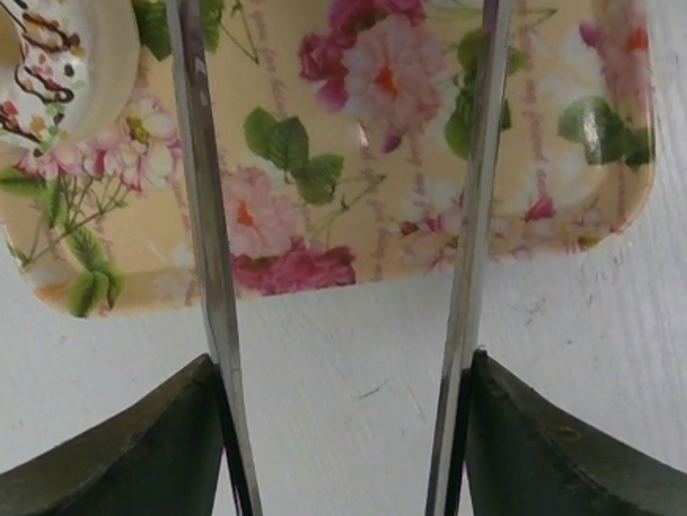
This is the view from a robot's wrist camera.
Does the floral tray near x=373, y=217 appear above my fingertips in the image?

Yes.

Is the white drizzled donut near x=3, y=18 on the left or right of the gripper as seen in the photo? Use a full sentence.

The white drizzled donut near x=3, y=18 lies to the gripper's left.

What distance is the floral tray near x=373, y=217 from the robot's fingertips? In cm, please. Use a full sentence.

The separation between the fingertips and the floral tray near x=373, y=217 measures 8.1 cm.

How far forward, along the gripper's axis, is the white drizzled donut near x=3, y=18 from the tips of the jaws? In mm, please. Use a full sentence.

Counting only the direction the gripper points, the white drizzled donut near x=3, y=18 is ahead of the jaw tips by 99 mm.

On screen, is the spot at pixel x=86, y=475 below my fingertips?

Yes.

